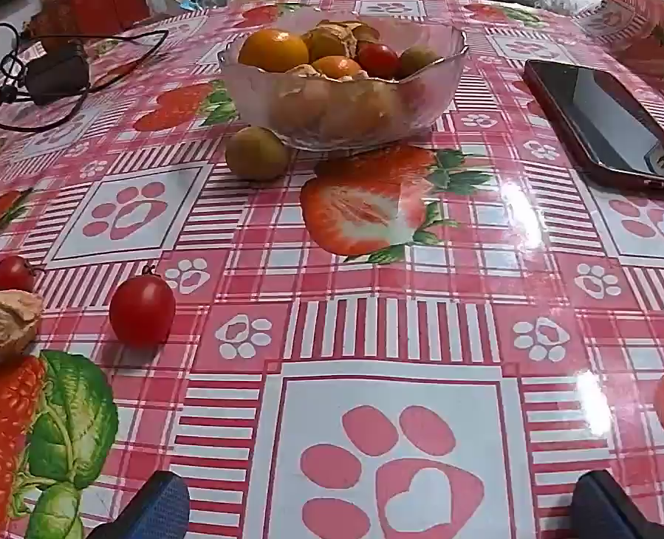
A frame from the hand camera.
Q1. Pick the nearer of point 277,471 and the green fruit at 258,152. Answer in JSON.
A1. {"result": "point 277,471"}

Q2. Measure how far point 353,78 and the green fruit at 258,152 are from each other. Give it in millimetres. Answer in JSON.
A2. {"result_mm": 52}

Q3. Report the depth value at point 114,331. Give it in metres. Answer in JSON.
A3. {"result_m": 0.140}

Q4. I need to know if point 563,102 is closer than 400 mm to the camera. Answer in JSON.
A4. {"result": true}

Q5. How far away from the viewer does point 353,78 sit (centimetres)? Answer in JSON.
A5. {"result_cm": 18.7}

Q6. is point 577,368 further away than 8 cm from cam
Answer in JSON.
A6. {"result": true}

